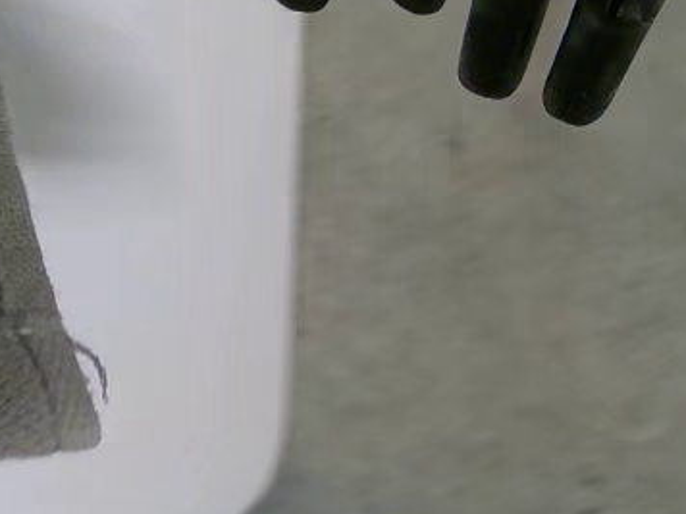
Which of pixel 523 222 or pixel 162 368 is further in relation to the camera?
pixel 523 222

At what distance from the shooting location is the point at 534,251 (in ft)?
1.61

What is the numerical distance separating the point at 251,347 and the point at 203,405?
7.0 centimetres

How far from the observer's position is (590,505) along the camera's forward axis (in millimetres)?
495

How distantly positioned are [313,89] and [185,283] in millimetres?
197

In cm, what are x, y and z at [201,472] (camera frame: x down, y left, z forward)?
(12.1, 7.9, 41.6)

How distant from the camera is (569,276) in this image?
48.6 centimetres

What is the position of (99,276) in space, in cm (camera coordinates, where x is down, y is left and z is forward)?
(0.8, 9.9, 30.0)

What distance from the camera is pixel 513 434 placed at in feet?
1.65

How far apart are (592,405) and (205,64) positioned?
0.31 meters

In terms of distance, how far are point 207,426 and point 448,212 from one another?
207mm

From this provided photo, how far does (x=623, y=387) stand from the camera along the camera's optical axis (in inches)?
19.02

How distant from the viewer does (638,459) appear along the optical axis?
48.5 cm

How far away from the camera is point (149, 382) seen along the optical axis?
1.145 feet

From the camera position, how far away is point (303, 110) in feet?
1.71

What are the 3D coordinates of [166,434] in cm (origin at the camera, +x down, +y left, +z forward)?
(8.8, 8.8, 36.9)

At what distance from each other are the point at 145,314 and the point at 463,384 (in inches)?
9.72

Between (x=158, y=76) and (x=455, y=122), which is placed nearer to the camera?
(x=158, y=76)

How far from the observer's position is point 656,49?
46.0 centimetres

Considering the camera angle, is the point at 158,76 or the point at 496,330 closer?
the point at 158,76

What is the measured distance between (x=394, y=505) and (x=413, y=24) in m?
0.33
